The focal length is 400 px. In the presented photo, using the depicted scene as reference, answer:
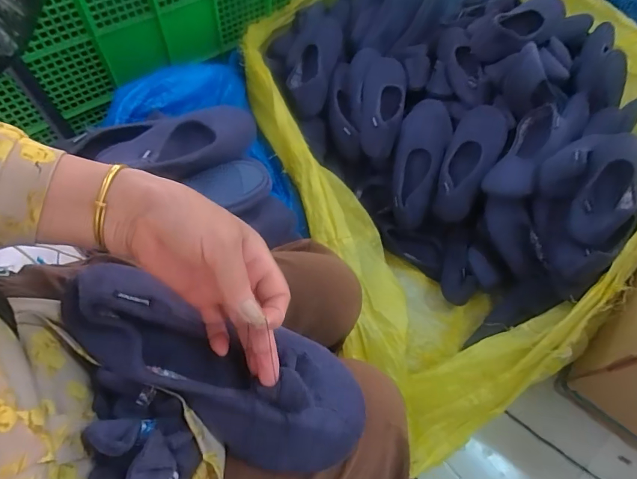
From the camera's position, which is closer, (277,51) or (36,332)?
(36,332)

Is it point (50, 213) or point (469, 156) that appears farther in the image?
point (469, 156)

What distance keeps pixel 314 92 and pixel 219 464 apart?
32.97 inches

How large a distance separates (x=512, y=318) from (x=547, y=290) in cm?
8.9

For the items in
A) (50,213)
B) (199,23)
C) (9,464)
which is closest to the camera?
(9,464)

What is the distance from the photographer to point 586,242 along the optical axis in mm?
736

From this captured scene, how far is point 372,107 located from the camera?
2.822 feet

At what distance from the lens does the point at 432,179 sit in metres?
0.90

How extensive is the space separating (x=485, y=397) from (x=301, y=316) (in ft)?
1.64

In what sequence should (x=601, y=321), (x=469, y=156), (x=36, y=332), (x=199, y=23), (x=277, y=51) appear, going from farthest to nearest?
(x=277, y=51), (x=199, y=23), (x=469, y=156), (x=601, y=321), (x=36, y=332)

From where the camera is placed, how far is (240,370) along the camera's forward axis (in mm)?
335

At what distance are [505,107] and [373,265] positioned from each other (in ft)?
1.55

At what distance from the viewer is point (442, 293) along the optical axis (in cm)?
89.9

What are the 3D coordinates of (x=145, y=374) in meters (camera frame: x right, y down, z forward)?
(-0.122, 0.096, 0.282)

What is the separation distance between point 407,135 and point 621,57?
608mm

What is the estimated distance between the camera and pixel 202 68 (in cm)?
91.0

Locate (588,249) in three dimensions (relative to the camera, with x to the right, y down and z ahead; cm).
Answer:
(49.0, 1.8, 72.5)

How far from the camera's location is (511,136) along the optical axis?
90.7 cm

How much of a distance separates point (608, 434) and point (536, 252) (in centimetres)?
38.1

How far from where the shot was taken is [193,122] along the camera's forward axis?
0.60m

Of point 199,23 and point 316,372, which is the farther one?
point 199,23

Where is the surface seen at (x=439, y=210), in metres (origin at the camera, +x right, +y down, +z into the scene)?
(0.274, -0.066, 0.902)

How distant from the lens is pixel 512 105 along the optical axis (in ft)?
2.91
